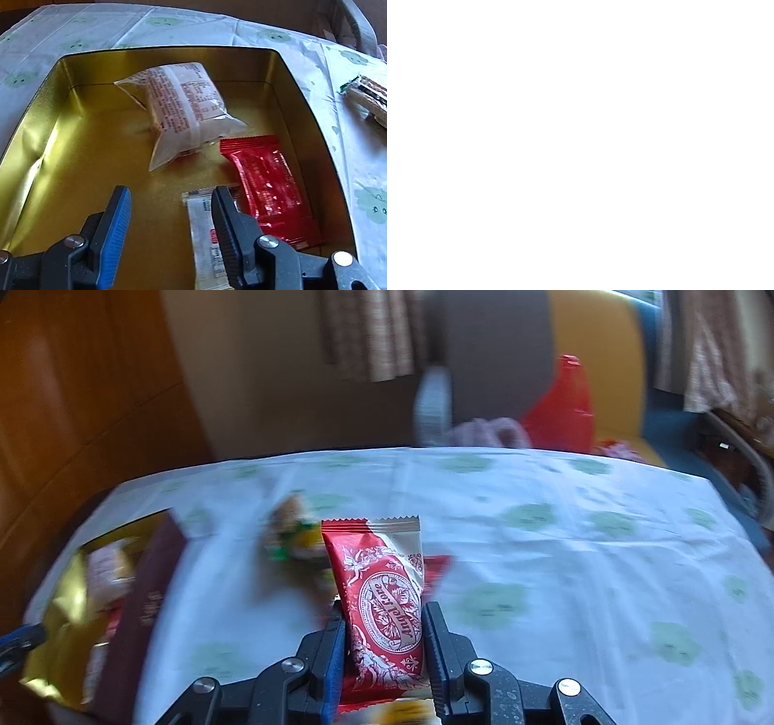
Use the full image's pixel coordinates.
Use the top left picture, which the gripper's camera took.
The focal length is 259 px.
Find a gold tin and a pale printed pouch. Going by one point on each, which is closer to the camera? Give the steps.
Gold tin: pixel (42, 124), depth ~ 26.3 cm
Pale printed pouch: pixel (180, 107), depth ~ 22.1 cm
Comparison: 22.1 < 26.3
Closer to the camera: pale printed pouch
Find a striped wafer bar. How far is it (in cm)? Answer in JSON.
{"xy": [373, 93], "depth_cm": 27.2}
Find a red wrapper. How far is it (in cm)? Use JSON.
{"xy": [268, 191], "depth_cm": 19.8}
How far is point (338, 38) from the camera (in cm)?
87.1
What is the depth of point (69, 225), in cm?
20.6
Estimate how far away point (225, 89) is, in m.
0.315
